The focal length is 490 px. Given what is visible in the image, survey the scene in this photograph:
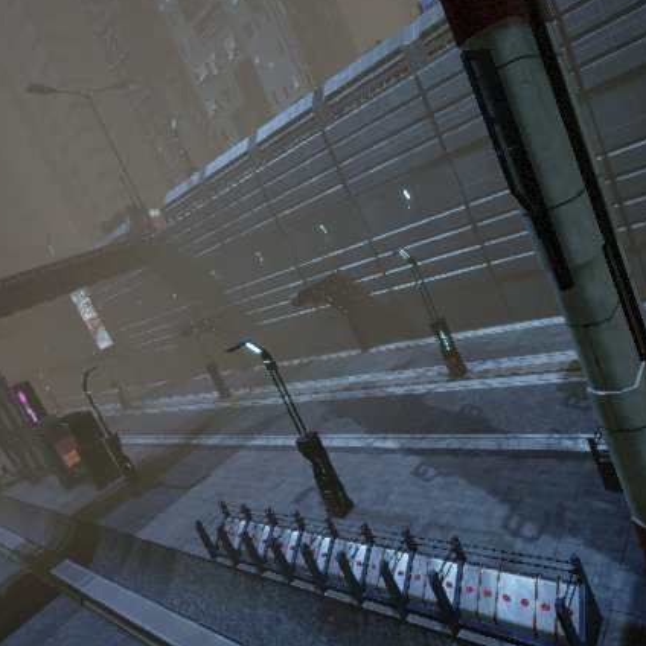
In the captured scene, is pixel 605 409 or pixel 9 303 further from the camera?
pixel 9 303

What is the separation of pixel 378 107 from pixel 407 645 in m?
19.8

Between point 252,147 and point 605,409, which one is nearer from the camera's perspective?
point 605,409

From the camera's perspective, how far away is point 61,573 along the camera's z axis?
66.4ft

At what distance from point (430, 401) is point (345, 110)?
14.6 metres

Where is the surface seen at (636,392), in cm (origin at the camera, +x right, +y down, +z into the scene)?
(463, 102, 677)

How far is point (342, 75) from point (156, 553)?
70.1 ft

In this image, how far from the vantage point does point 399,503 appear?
13.4m

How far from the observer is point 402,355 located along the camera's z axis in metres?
24.6

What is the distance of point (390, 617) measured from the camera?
10164mm

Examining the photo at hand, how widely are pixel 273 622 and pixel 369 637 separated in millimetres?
3181

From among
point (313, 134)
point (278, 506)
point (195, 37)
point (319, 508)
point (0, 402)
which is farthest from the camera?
point (195, 37)

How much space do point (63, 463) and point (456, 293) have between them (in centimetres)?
2250

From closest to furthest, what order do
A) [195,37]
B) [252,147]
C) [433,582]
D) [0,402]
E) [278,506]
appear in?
[433,582]
[278,506]
[252,147]
[0,402]
[195,37]

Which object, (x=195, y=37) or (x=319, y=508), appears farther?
(x=195, y=37)

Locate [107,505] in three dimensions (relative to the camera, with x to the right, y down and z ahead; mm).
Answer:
(-9318, 7911, 23818)

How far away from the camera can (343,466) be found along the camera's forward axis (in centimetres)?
1677

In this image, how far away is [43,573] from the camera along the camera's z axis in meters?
22.4

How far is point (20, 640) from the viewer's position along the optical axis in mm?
18648

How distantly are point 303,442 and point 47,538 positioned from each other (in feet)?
61.2

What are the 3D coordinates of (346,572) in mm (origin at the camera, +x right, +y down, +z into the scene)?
(565, 5110, 10603)

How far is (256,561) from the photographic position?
13383 mm

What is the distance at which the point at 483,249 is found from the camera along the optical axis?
2124 centimetres
